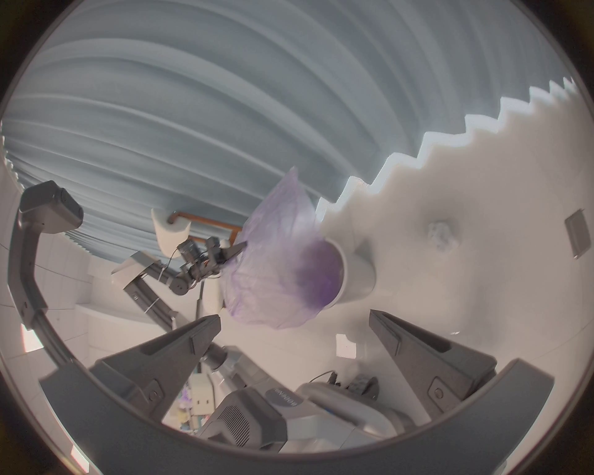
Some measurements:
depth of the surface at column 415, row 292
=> 40.8 cm
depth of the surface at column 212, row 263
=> 35.4 cm
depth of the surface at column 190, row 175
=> 61.5 cm
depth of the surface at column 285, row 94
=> 32.1 cm
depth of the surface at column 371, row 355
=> 45.0 cm
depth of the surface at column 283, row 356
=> 80.0 cm
